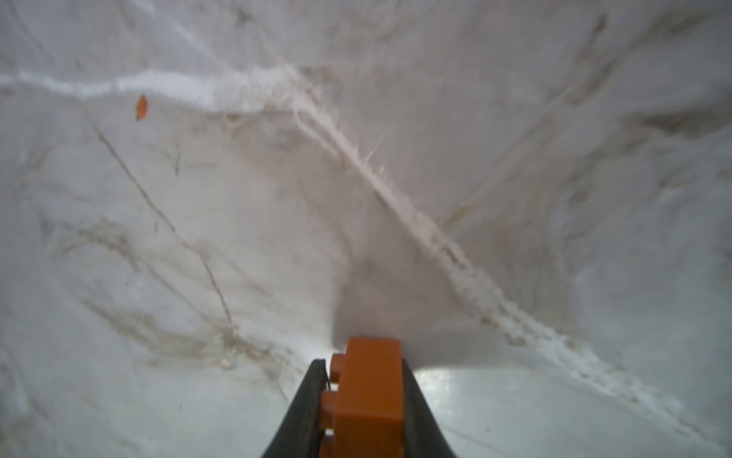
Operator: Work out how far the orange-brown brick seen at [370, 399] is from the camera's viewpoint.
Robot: Somewhere near 71 mm.
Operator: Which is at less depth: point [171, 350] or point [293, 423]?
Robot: Point [293, 423] is in front.
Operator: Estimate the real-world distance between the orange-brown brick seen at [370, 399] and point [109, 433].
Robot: Somewhere around 182 mm.
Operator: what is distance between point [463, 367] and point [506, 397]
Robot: It comes to 18 mm.
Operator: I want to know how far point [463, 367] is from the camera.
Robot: It's 93 mm away.
